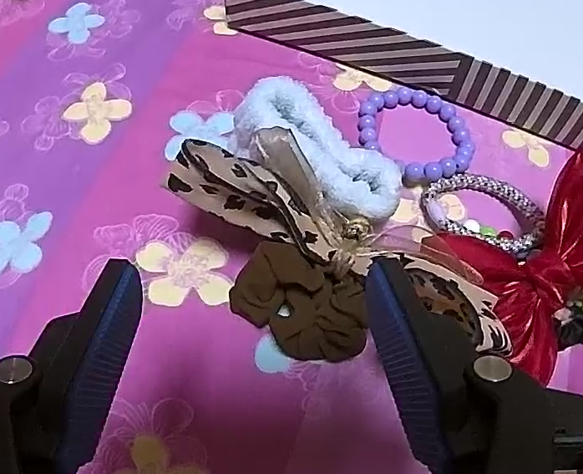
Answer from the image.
The spot at (418, 266) is it farther from camera than the spot at (225, 57)?
[a] No
[b] Yes
[a]
Which is closer to the camera if you compare the spot at (0, 251) and the spot at (516, 43)?
[a] the spot at (516, 43)
[b] the spot at (0, 251)
[b]
Could you work out the distance between the spot at (418, 266) and the spot at (516, 43)?
[a] 19 in
[b] 9 in
[c] 4 in
[d] 41 in
[b]
How far off is the spot at (116, 432) from whoever took this picture?
[a] 7 in
[b] 4 in
[a]
How far off is the spot at (160, 299) from whoever took this picture?
[a] 9 in
[b] 54 in
[c] 16 in
[d] 29 in
[a]
